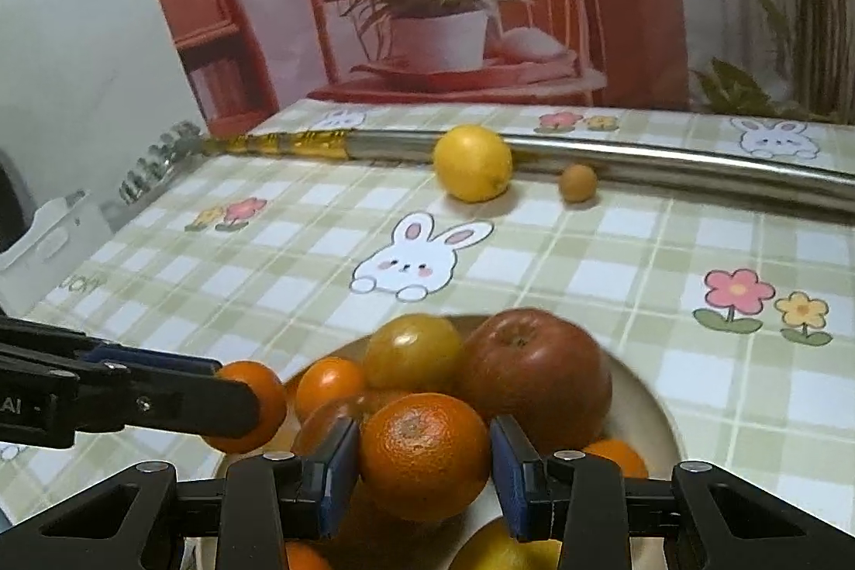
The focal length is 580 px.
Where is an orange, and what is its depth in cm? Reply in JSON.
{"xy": [423, 454], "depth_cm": 12.4}
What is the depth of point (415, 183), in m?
0.47
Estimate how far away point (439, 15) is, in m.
0.72
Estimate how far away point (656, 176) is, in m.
0.37
